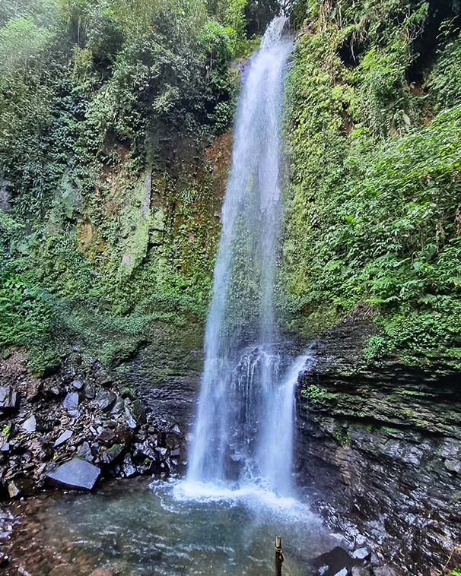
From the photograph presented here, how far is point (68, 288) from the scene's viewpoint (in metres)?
7.77

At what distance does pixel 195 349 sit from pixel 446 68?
827 centimetres

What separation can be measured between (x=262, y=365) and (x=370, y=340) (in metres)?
2.38

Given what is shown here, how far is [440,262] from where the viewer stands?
163 inches

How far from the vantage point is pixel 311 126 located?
8.10m

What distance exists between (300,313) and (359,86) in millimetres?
5913

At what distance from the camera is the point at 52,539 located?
12.4ft

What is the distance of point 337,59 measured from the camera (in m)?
7.98

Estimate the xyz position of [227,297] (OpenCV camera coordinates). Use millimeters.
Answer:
(-96, 275, 8074)

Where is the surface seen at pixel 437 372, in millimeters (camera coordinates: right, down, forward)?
(2702, 1114, 3759)

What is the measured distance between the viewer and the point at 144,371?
7.08m

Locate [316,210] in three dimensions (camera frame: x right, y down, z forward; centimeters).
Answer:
(212, -192, 721)

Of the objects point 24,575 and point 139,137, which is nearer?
point 24,575

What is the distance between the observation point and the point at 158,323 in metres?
7.51

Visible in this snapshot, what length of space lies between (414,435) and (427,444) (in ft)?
0.57

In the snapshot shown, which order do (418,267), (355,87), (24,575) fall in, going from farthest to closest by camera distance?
1. (355,87)
2. (418,267)
3. (24,575)

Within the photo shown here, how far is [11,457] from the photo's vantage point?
511 centimetres

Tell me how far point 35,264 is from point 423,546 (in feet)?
31.7

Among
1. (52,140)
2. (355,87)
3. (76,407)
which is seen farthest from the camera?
(52,140)

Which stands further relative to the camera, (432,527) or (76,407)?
(76,407)

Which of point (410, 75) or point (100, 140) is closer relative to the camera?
point (410, 75)

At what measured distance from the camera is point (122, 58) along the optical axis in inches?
372

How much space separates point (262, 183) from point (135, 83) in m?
5.14
